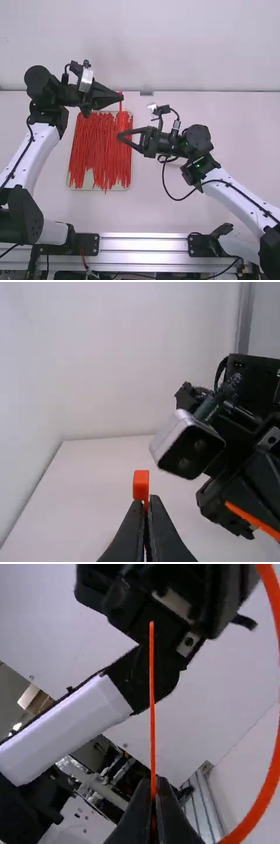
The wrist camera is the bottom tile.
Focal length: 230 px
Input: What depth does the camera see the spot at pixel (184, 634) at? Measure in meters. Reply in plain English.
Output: Looking through the camera, the spot at pixel (184, 634) is about 0.154 meters away.
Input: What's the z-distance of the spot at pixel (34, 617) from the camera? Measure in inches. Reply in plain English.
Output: The spot at pixel (34, 617) appears at a camera distance of 29.0 inches.
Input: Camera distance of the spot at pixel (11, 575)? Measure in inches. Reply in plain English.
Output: The camera sees the spot at pixel (11, 575) at a depth of 28.0 inches.
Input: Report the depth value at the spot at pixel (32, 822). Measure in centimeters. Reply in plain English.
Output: Along the camera's viewing axis, the spot at pixel (32, 822) is 27.8 centimeters out.
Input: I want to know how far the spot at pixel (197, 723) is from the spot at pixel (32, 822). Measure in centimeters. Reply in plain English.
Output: The direct distance between the spot at pixel (197, 723) and the spot at pixel (32, 822) works out to 59.4 centimeters.
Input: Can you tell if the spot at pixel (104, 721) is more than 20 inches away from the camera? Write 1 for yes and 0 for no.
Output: 0
